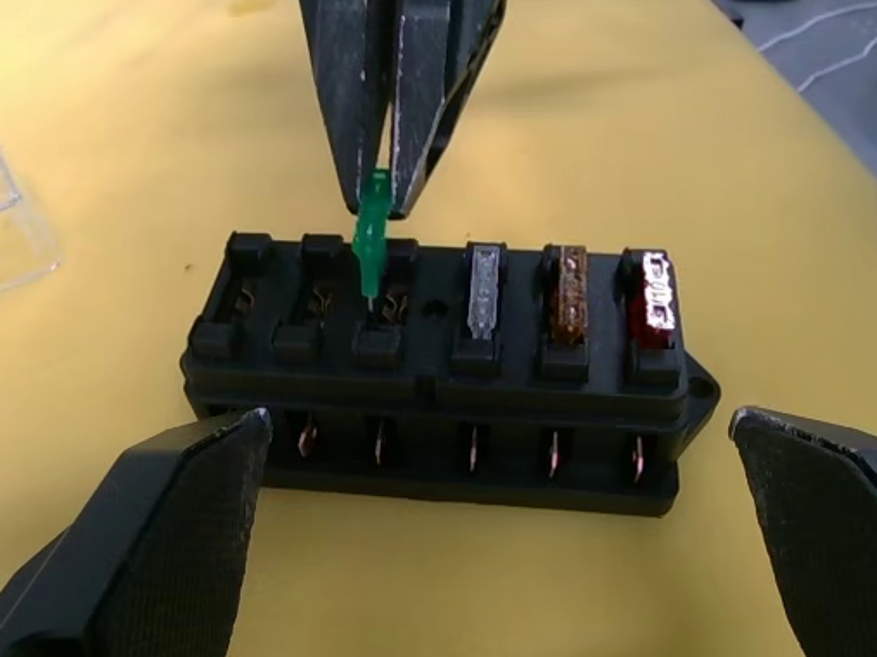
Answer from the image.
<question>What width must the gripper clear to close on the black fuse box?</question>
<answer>About 51 mm</answer>
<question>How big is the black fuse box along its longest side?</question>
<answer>About 108 mm</answer>
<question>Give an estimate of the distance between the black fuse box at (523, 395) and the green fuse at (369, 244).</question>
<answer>About 39 mm</answer>
